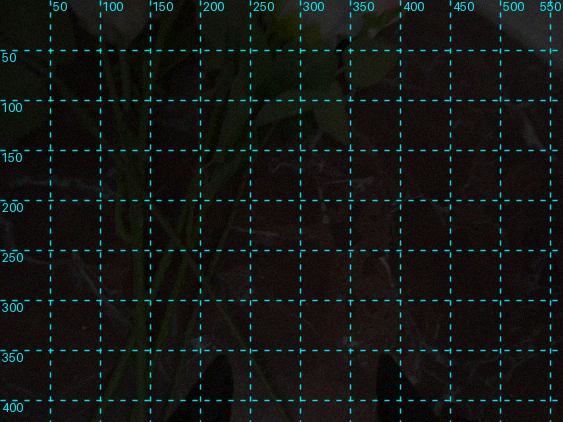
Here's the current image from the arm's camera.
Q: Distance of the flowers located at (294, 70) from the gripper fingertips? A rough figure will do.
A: approx. 171 millimeters
